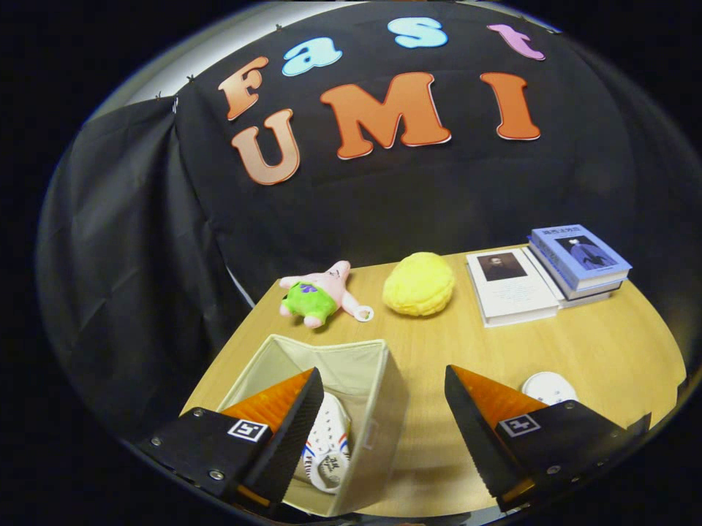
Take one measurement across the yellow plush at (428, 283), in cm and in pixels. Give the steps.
Physical size ≈ 14.2 cm
Edges: (385, 283), (453, 283)
Size in pixels = 453 - 385 = 68 px
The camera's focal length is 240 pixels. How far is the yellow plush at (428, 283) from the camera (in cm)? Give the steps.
Depth = focal length · physical size / size in pixels = 240 · 14.2 / 68 = 50.1 cm
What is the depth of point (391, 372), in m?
0.256
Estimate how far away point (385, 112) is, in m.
0.570
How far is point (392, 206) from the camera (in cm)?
75.7
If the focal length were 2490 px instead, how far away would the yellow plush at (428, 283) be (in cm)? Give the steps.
Depth = focal length · physical size / size in pixels = 2490 · 14.2 / 68 = 520.0 cm
